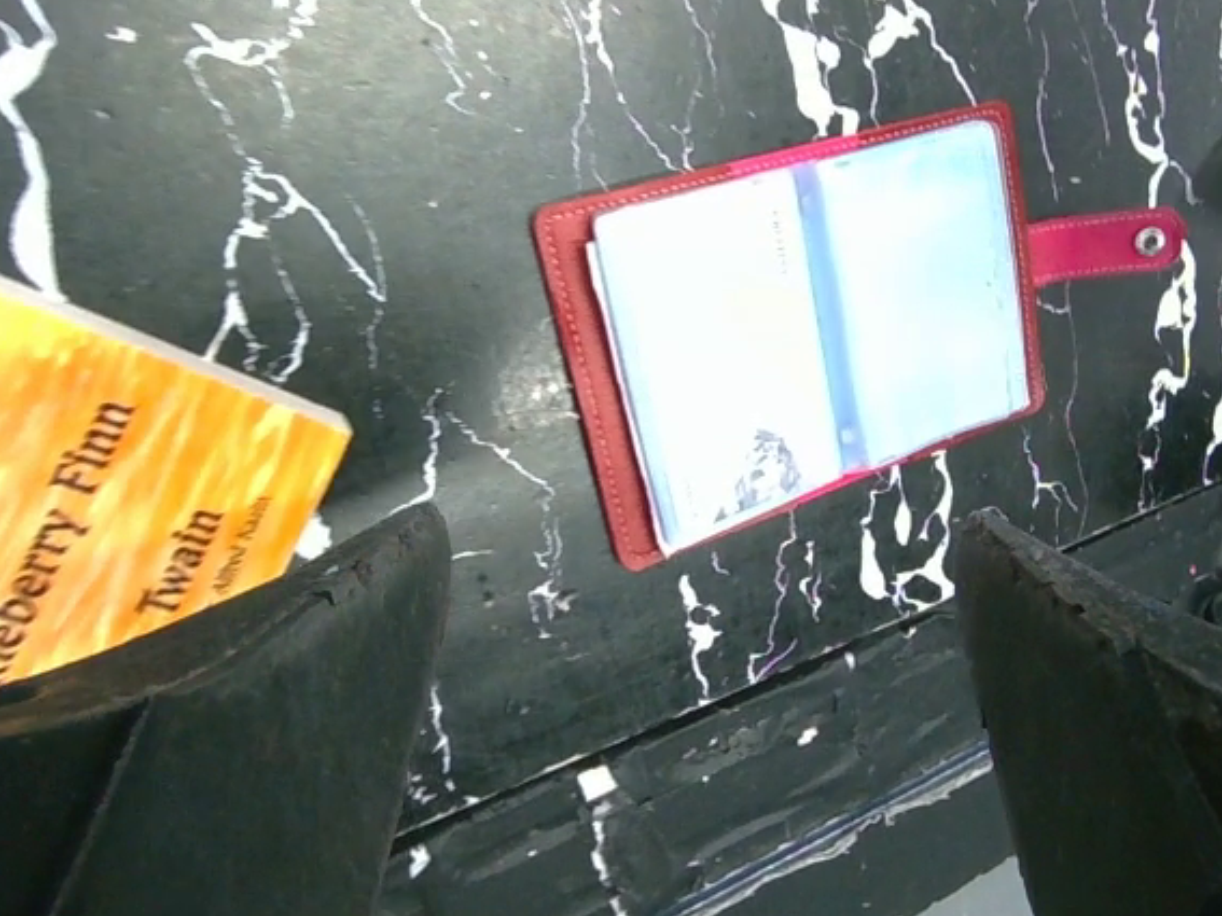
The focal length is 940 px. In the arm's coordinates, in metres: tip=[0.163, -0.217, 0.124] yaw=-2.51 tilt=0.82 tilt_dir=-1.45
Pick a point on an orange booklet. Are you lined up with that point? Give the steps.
Orange booklet: at (74, 483)
Where the gripper would land if lowered straight down: (508, 418)
Offset right in the image ≈ -0.096 m
Offset up in the image ≈ -0.003 m
Image right, in the arm's axes = (cos(yaw), sin(yaw)) = (cos(-2.51), sin(-2.51)) = (-0.807, -0.590)
Image up, in the arm's axes = (-sin(yaw), cos(yaw)) = (0.590, -0.807)
Move = offset right · image right + offset up · image up = -0.096 · (-0.807, -0.590) + (-0.003) · (0.590, -0.807) = (0.076, 0.059) m
New position = tip + move = (0.163, -0.217) + (0.076, 0.059) = (0.239, -0.158) m
Distance to move = √(0.076² + 0.059²) = 0.096 m
Lined up (within 0.02 m)? 0.096 ≥ 0.02, so no
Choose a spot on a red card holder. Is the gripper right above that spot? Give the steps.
Red card holder: at (1128, 242)
Where the gripper would land if lowered straight down: (508, 418)
Offset right in the image ≈ 0.205 m
Offset up in the image ≈ 0.047 m
Image right, in the arm's axes = (cos(yaw), sin(yaw)) = (cos(-2.51), sin(-2.51)) = (-0.807, -0.590)
Image up, in the arm's axes = (-sin(yaw), cos(yaw)) = (0.590, -0.807)
Move = offset right · image right + offset up · image up = 0.205 · (-0.807, -0.590) + 0.047 · (0.590, -0.807) = (-0.138, -0.159) m
New position = tip + move = (0.163, -0.217) + (-0.138, -0.159) = (0.025, -0.376) m
Distance to move = √((-0.138)² + (-0.159)²) = 0.211 m
Lined up (within 0.02 m)? 0.211 ≥ 0.02, so no
